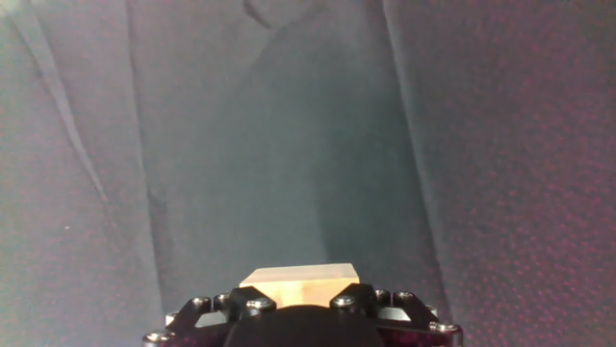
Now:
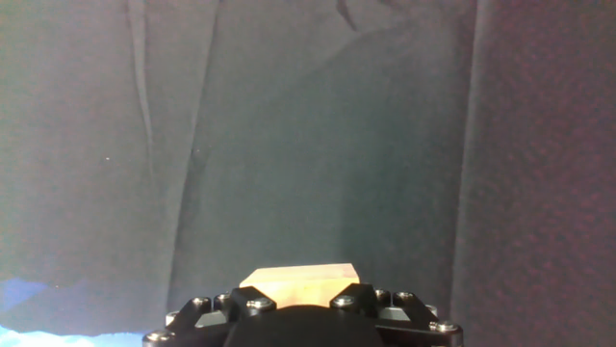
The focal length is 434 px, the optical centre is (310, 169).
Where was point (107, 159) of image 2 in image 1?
[67, 219]
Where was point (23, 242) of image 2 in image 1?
[5, 323]
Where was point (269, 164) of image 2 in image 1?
[231, 183]
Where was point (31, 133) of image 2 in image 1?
out of view
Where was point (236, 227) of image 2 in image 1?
[214, 254]
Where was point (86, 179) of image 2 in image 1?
[51, 245]
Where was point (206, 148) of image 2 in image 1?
[164, 184]
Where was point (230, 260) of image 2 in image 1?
[216, 287]
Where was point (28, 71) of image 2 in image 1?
out of view
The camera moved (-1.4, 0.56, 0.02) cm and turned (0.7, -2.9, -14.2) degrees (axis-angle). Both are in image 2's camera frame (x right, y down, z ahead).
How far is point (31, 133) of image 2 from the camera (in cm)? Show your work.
In image 1: out of view, so can't triangulate
Depth ≈ 35.7 cm
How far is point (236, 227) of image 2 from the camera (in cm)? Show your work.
In image 1: (214, 254)
Lens distortion: small
With the camera's turn undone = (214, 254) rotated by (-0.7, 2.9, 14.2) degrees = (218, 235)
Parallax in x = 218 - 236 = -18 px
Pixels from centre = 218 - 310 = -92 px
Depth = (focal length · move right - pixels from centre · move ahead) / parallax = (434 · (-1.4) - (-92) · 0.02) / (-18) = (-607.6 - (-1.84)) / (-18) = -605.76 / (-18) = 33.7 cm
